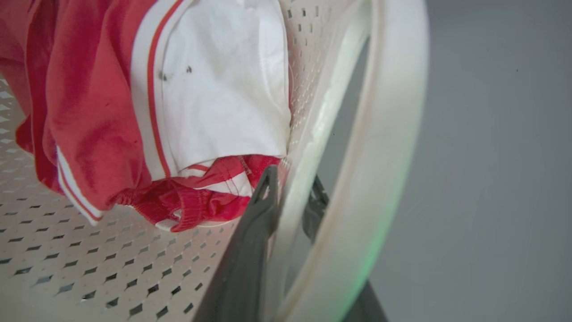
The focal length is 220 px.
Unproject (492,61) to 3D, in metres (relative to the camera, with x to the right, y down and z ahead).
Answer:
(0.474, -0.220, 0.477)

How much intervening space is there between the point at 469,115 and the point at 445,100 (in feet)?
0.206

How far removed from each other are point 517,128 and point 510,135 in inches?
1.13

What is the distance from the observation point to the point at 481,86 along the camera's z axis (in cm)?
47.3

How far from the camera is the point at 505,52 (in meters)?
0.479

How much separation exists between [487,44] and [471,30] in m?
0.051

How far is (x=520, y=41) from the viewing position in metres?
0.481

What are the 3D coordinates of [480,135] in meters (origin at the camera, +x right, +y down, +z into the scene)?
(0.427, -0.049, 0.463)

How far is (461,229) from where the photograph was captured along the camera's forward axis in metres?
0.419

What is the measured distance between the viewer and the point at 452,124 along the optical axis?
465 mm

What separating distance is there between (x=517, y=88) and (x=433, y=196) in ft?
1.074

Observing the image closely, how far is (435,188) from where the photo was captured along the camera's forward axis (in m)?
0.448

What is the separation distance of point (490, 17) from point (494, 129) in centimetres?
26.4

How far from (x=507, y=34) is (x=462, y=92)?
193mm

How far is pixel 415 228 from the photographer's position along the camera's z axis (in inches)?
16.77

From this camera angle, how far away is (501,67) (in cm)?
47.7

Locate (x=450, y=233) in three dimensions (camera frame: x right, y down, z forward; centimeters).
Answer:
(32.5, 14.6, 41.9)

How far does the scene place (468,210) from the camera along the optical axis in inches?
17.04
